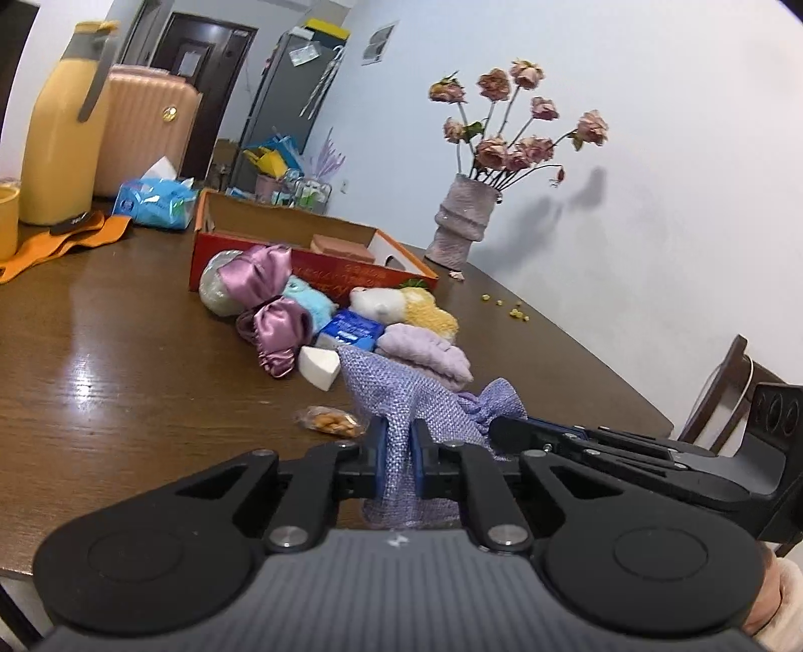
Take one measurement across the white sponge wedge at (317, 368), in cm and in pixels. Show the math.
Physical span ≈ 3.5 cm
Opposite edges: (312, 384), (324, 348)
Span in pixels = √((324 - 312)² + (384 - 348)²) = 38 px
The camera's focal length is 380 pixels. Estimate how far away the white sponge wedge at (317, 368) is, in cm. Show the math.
Distance from the camera = focal length · physical span / span in pixels = 380 · 3.5 / 38 = 35.0 cm
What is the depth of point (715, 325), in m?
0.566
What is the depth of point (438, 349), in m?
0.403
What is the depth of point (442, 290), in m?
0.752
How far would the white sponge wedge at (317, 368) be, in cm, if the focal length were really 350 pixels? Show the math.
Distance from the camera = focal length · physical span / span in pixels = 350 · 3.5 / 38 = 32.2 cm
